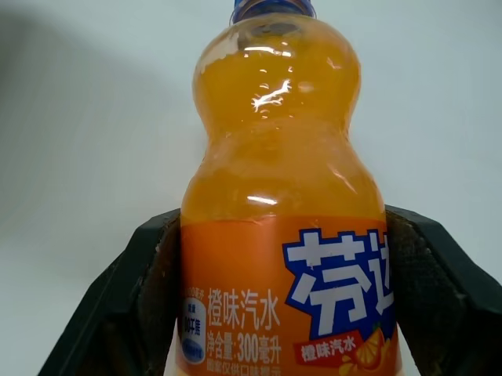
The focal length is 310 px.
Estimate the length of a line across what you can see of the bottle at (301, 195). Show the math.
Physical span ~ 5.2 cm
Edge pixels: (185, 195), (380, 195)
Span in pixels = 380 - 185 = 195 px
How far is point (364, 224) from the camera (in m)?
0.07
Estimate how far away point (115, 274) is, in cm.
6.4
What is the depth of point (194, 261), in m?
0.07
